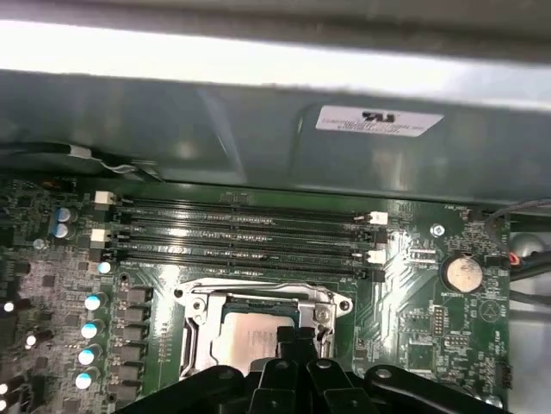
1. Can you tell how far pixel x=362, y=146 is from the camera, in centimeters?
11.2 cm
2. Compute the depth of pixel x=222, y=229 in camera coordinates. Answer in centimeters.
19.5 cm
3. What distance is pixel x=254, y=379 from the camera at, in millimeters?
111 mm
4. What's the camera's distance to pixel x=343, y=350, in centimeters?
19.1 cm
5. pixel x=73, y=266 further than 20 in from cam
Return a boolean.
false
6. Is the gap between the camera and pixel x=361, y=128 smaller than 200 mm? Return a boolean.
true
